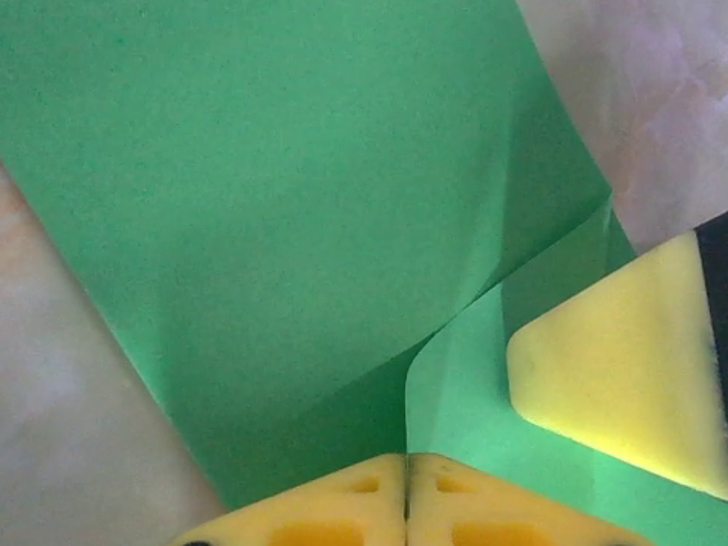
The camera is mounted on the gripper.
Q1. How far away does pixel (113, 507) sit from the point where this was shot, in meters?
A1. Around 0.081 m.

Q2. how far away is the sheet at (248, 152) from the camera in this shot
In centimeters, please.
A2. It's about 9.6 cm away.

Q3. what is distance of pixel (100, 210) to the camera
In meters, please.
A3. Roughly 0.086 m.

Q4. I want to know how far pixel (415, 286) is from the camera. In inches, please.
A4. 4.1 in from the camera.

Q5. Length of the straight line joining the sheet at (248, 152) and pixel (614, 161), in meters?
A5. It's about 0.083 m.

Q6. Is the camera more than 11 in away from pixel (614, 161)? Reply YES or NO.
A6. NO

